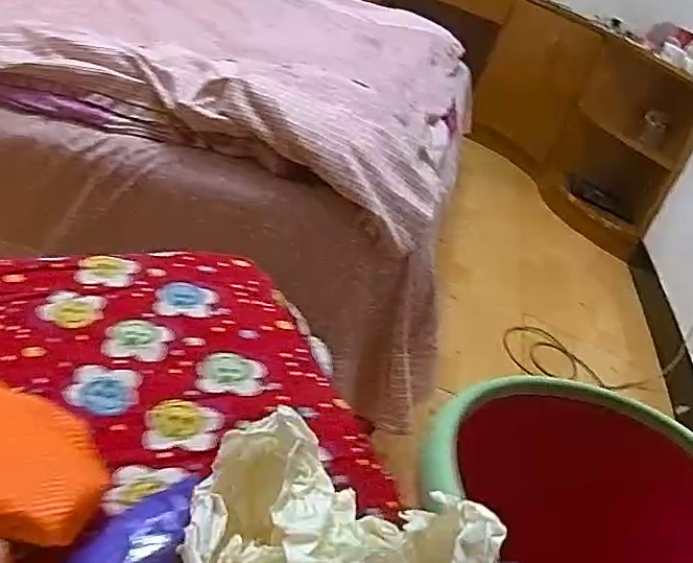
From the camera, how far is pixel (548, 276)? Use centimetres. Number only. 205.9
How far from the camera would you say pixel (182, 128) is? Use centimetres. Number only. 88.0
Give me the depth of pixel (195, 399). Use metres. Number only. 0.335
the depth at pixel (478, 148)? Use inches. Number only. 117.5
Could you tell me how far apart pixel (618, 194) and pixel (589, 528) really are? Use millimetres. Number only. 2433
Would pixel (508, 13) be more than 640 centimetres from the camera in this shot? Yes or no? No.
